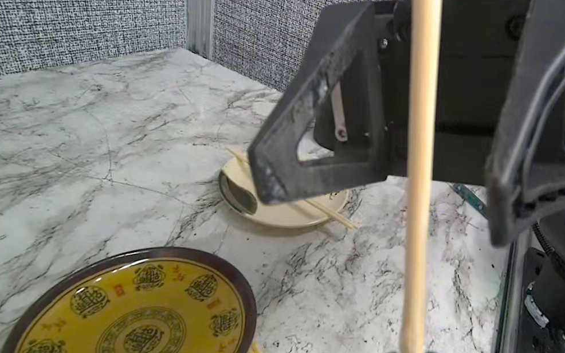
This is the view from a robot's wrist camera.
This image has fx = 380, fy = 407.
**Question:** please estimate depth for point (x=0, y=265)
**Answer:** ~380 mm

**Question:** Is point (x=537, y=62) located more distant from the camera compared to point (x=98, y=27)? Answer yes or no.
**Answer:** No

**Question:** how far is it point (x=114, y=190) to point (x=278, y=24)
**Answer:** ~453 mm

